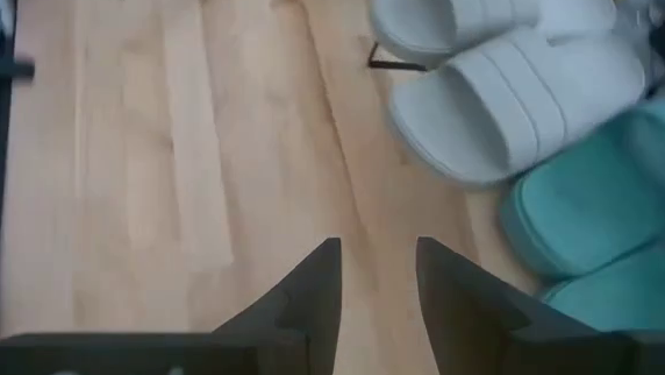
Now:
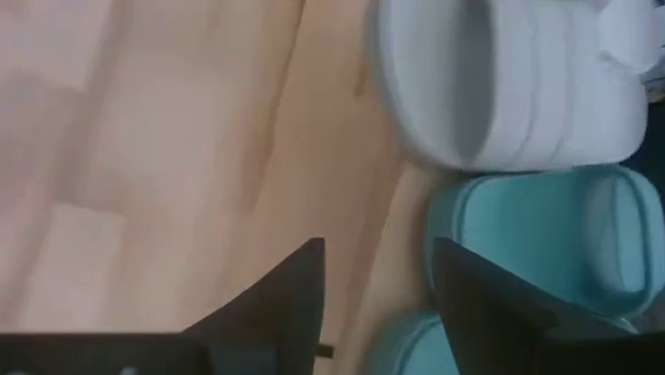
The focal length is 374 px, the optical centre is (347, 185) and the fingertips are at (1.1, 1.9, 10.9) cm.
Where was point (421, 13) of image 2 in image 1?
[418, 98]
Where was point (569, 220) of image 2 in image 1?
[623, 167]
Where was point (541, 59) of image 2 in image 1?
[513, 80]
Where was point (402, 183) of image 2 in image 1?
[471, 207]
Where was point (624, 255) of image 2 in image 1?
out of view
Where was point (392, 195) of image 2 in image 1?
[469, 220]
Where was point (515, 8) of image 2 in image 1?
[476, 61]
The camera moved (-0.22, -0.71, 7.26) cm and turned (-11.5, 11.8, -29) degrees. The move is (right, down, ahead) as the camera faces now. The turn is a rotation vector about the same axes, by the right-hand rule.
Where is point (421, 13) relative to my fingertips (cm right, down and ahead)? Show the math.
Same point in image 1: (418, 98)
Lens distortion: small
Corrected for the turn = (418, 98) rotated by (11.5, -11.8, 29) degrees = (398, 50)
Disparity in y = 50 - 13 = 37 px
Pixels from centre = 50 - 185 = -135 px
Depth = (focal length × move down - pixels from centre × move ahead) / disparity = (374 × (-0.71) - (-135) × 7.26) / 37 = (-265.54 - (-980.1)) / 37 = 714.56 / 37 = 19.3 cm
Right of the camera = (x - centre x) × depth / focal length = (421 - 347) × 19.3 / 374 = 3.8 cm
Down from the camera = (y - centre y) × depth / focal length = (13 - 185) × 19.3 / 374 = -8.9 cm
From the fingertips = (right, down, depth) - fingertips = (3.8, -8.9, 19.3) - (1.1, 1.9, 10.9) = (2.7, -10.8, 8.4) cm
Between the fingers? no
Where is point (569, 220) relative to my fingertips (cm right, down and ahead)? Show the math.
Same point in image 1: (623, 167)
Lens distortion: small
Corrected for the turn = (623, 167) rotated by (11.5, -11.8, 29) degrees = (515, 204)
Disparity in x = 515 - 569 = -54 px
Pixels from centre = 515 - 347 = 168 px
Depth = (focal length × move right - pixels from centre × move ahead) / disparity = (374 × (-0.22) - 168 × 7.26) / (-54) = (-82.28 - 1219.68) / (-54) = -1301.96 / (-54) = 24.1 cm
Right of the camera = (x - centre x) × depth / focal length = (569 - 347) × 24.1 / 374 = 14.3 cm
Down from the camera = (y - centre y) × depth / focal length = (220 - 185) × 24.1 / 374 = 2.3 cm
From the fingertips = (right, down, depth) - fingertips = (14.3, 2.3, 24.1) - (1.1, 1.9, 10.9) = (13.2, 0.4, 13.2) cm
Between the fingers? no
